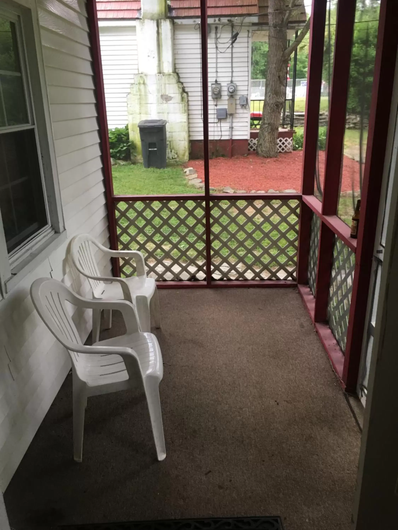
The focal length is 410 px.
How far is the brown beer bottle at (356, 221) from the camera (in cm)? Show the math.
Endpoints: (358, 199), (353, 238)
True size ~ 21.2 cm
Size in the image = sqrt((358 - 353)**2 + (238 - 199)**2) = 39 px
Distance = focal length * true size / size in the image = 410 * 21.2 / 39 = 222.9 cm
